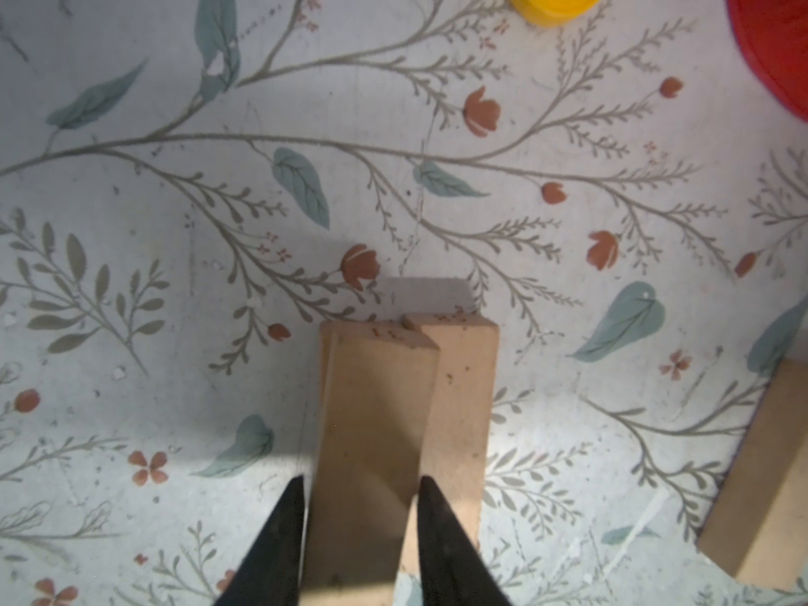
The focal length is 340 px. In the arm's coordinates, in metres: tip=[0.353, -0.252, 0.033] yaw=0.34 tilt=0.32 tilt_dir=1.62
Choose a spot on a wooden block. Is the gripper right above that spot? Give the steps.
Wooden block: pixel (751, 541)
Going straight down, the gripper lands at: (357, 500)
Offset right in the picture ≈ 0.139 m
Offset up in the picture ≈ -0.030 m
Picture right, in the arm's axes = (cos(yaw), sin(yaw)) = (cos(0.34), sin(0.34)) = (0.943, 0.333)
Picture up, in the arm's axes = (-sin(yaw), cos(yaw)) = (-0.333, 0.943)
Move = offset right * picture right + offset up * picture up = 0.139 * (0.943, 0.333) + (-0.030) * (-0.333, 0.943) = (0.141, 0.018) m
Target = tip + move = (0.353, -0.252) + (0.141, 0.018) = (0.494, -0.234) m
Length of the move = sqrt(0.141^2 + 0.018^2) = 0.142 m
Lined up (within 0.02 m)? 0.142 >= 0.02, so no
